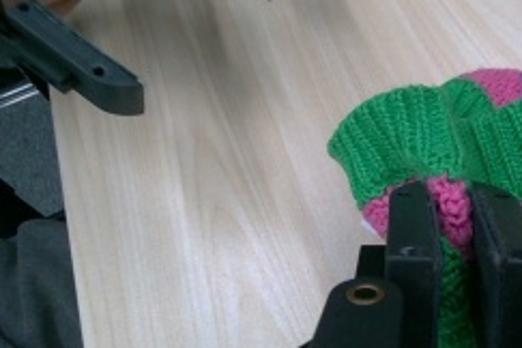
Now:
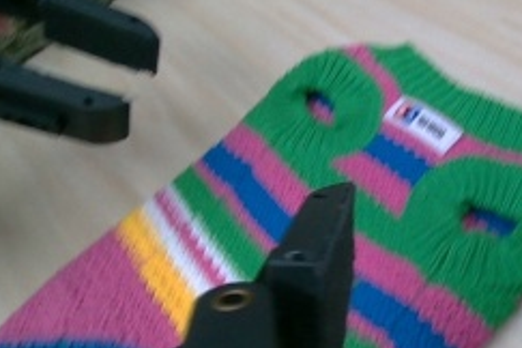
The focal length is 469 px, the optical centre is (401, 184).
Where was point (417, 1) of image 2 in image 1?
out of view
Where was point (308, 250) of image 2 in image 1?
on the gripper
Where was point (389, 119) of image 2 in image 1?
out of view
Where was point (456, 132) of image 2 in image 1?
out of view
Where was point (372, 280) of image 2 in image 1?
out of view
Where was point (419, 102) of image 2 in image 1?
out of view
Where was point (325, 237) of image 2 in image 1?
on the gripper
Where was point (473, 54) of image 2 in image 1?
out of view
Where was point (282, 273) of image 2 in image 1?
on the gripper
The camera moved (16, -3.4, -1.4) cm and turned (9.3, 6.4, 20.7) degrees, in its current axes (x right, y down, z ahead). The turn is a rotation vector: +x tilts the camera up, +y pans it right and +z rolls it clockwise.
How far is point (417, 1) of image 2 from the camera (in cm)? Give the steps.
Match in image 1: out of view, so can't triangulate
Depth by eye: about 27.2 cm
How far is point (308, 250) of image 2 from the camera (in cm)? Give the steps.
Match in image 1: it moves with the camera, so can't triangulate
Depth by eye: about 7.4 cm
